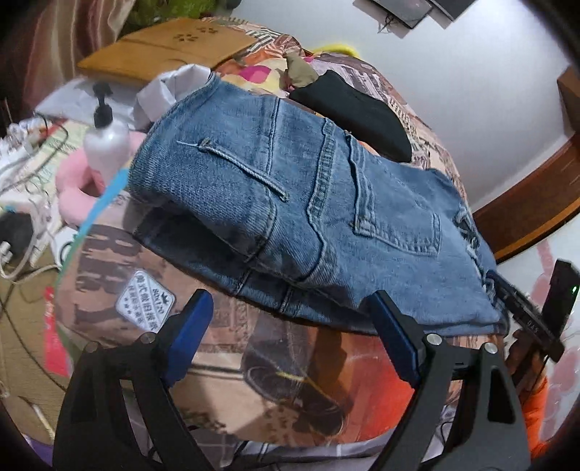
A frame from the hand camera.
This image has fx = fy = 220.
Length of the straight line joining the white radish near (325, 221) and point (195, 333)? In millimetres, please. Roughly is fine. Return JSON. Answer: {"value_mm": null}
